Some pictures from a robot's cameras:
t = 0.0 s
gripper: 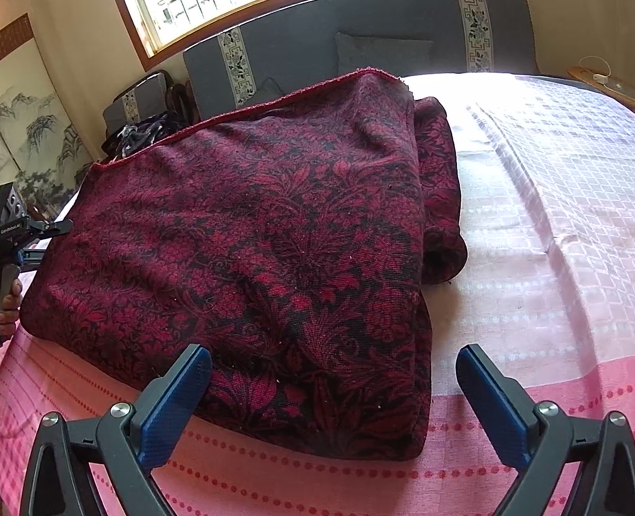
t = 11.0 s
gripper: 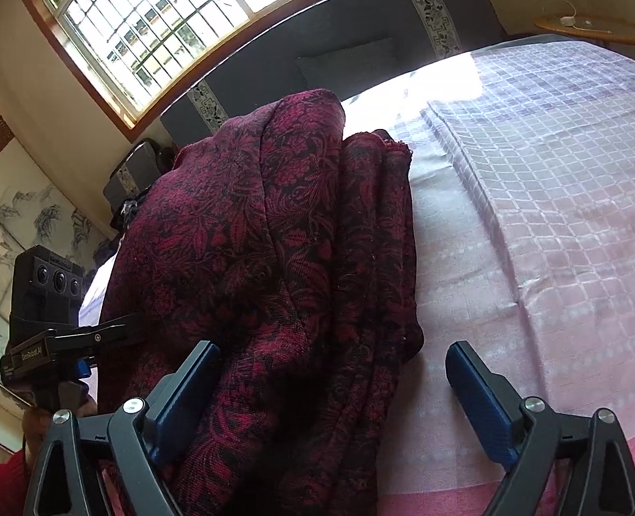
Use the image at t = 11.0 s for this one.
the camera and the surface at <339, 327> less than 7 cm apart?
no
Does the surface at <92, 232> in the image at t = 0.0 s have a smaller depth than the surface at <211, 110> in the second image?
yes
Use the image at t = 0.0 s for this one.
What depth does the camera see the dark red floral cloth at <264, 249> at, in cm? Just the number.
14.2
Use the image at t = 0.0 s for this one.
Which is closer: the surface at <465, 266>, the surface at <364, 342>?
surface at <364, 342>
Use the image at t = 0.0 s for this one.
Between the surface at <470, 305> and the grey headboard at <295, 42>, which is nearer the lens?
surface at <470, 305>
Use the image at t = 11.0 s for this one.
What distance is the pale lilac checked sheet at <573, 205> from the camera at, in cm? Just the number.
11.5
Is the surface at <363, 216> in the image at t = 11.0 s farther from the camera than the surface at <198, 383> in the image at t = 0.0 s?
yes
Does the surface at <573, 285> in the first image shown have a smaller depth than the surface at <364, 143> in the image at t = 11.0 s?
yes
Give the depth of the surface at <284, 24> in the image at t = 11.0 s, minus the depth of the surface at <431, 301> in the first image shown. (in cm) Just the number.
75.2
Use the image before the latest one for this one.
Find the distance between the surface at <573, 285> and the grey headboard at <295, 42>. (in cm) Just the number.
126.9
